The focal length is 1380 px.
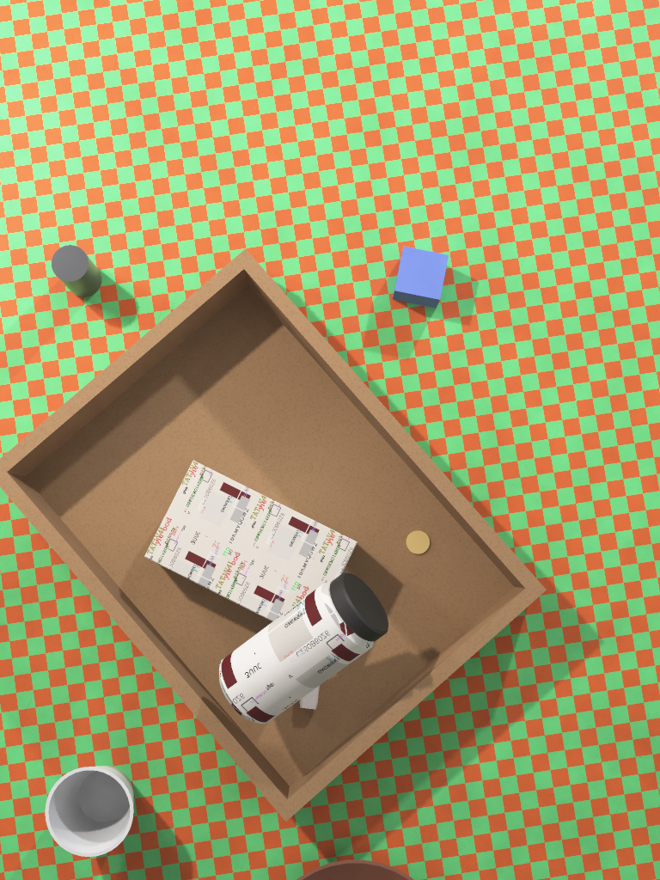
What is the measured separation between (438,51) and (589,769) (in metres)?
0.69

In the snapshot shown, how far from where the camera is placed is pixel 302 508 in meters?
1.27

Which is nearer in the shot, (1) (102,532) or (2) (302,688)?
(2) (302,688)

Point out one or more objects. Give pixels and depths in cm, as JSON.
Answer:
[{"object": "jar", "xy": [302, 648], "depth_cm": 113.0}, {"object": "box", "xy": [246, 544], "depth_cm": 120.7}]

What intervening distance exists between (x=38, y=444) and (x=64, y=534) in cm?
8.3

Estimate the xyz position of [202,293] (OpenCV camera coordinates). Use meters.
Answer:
(-0.113, -0.130, 1.217)

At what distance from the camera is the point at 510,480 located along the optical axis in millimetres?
1278

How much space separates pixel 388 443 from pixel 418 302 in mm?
134

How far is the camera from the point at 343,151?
1.30m

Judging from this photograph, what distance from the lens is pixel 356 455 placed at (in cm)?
127.7

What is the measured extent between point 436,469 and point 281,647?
0.684 ft

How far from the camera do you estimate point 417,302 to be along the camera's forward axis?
128.2cm

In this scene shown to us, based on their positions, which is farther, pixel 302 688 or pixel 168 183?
pixel 168 183

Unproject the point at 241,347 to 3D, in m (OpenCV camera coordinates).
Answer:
(-0.082, -0.086, 1.286)

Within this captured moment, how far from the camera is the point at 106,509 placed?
127.2cm

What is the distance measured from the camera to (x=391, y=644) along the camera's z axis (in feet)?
4.14

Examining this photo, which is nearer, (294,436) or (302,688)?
(302,688)

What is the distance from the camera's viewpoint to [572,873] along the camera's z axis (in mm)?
1247
